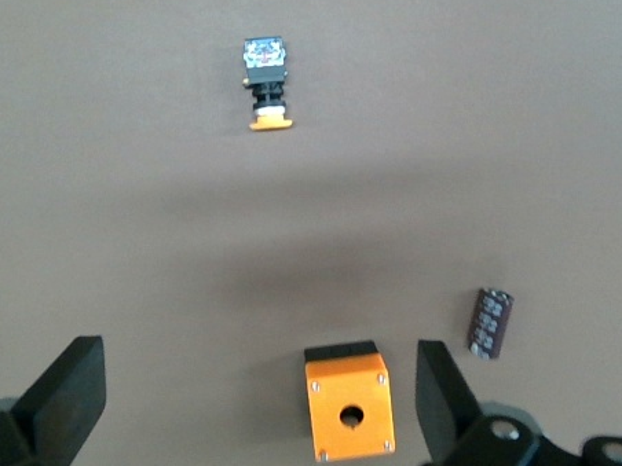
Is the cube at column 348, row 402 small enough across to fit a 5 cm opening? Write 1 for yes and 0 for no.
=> 0
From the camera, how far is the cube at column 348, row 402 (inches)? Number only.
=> 18.4
